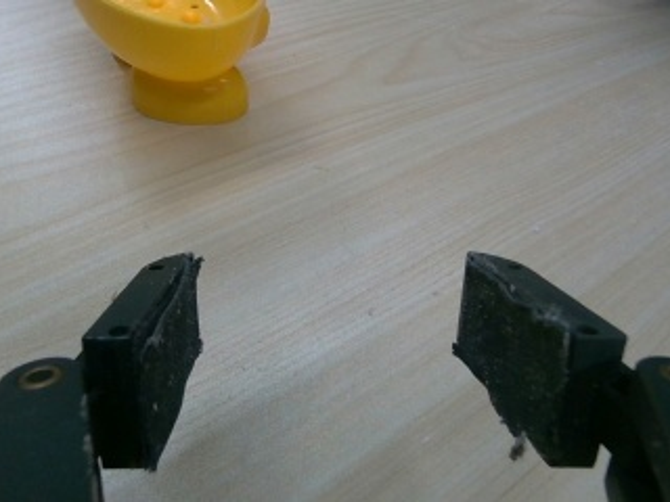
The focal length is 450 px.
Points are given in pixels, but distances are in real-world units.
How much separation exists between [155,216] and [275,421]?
8.5 centimetres

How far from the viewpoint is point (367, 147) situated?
210 millimetres

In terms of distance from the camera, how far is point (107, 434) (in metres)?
0.065

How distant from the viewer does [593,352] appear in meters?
0.071

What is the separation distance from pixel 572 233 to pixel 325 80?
0.137 m

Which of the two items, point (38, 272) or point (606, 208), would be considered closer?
point (38, 272)

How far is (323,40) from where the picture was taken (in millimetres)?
258

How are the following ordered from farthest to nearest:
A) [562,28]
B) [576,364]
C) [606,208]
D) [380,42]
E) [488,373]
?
1. [562,28]
2. [380,42]
3. [606,208]
4. [488,373]
5. [576,364]

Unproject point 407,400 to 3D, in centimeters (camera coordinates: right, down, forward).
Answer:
(2.2, 4.6, 14.2)

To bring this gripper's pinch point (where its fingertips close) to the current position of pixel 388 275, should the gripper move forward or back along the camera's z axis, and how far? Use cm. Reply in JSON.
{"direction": "forward", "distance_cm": 5.6}

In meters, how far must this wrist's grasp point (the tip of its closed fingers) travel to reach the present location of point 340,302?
0.046

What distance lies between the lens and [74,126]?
17.8 centimetres

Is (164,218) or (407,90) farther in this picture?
(407,90)

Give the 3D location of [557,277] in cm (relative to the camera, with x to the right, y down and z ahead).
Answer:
(8.7, 1.0, 18.6)

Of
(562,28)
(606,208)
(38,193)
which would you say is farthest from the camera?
(562,28)

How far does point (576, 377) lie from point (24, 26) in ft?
0.892

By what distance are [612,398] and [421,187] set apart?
14.0cm

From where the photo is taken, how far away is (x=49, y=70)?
19.6 cm

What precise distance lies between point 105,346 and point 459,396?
115 millimetres

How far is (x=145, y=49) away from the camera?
0.495 ft

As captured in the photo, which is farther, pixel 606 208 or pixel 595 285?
pixel 606 208

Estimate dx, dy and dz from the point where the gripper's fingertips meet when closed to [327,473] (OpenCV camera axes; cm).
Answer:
(-0.2, 5.5, 1.1)

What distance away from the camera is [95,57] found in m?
0.208

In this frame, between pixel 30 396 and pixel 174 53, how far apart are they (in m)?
0.132

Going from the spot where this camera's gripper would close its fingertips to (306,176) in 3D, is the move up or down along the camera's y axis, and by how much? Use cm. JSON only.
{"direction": "up", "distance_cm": 3.8}

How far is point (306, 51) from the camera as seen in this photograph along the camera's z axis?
0.248 metres

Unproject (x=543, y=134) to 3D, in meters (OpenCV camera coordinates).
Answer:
(0.106, -0.060, 0.242)
